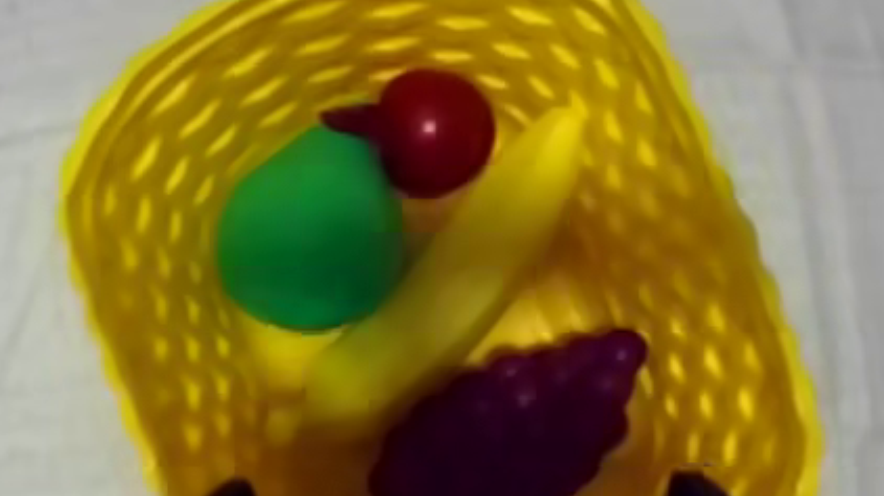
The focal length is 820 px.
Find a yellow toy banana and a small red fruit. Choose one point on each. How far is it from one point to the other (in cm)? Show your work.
Yellow toy banana: pixel (447, 287), depth ≈ 28.3 cm
Small red fruit: pixel (436, 128), depth ≈ 27.8 cm
Gap in the image plane ≈ 5.6 cm
Depth gap = 28.3 − 27.8 = 0.5 cm
Distance = √(gap in the image plane² + depth gap²) = √(5.6² + 0.5²) = 5.6 cm
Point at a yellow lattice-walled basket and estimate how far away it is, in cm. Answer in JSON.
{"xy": [719, 245], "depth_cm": 24.1}
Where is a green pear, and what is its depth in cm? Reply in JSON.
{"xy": [311, 227], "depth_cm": 25.6}
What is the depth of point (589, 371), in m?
0.286
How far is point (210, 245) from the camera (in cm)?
26.0
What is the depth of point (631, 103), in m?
0.254
